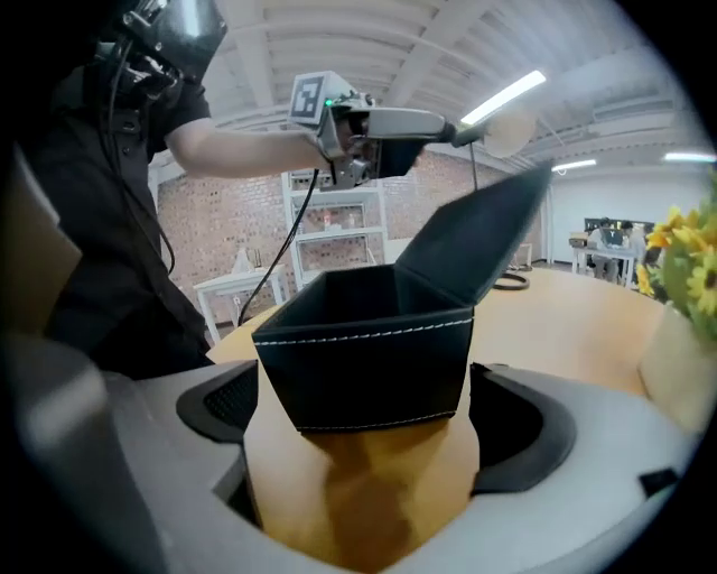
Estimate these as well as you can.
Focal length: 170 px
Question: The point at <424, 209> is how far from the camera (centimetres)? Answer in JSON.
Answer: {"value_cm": 237.5}

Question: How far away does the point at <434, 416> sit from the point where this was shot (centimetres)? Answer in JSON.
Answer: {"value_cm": 9.7}

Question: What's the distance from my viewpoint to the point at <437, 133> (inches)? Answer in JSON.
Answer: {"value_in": 5.9}

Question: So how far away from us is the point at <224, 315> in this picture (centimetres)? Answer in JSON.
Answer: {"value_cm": 198.4}

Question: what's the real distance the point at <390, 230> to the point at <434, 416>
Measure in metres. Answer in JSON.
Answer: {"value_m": 2.416}

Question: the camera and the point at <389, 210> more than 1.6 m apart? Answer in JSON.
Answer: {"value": true}

